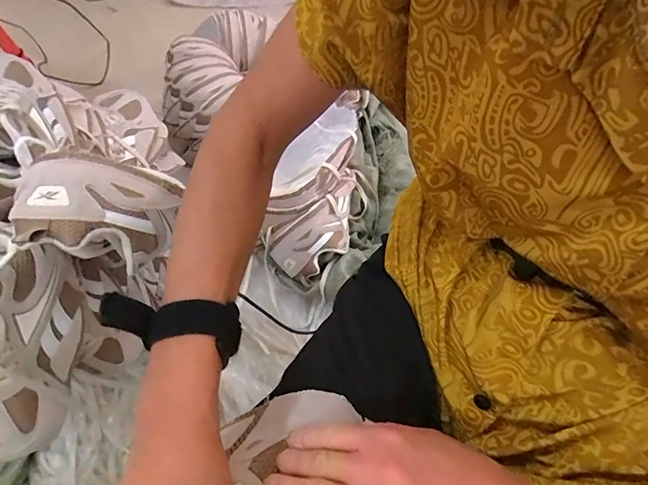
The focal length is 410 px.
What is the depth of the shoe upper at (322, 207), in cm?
72.8
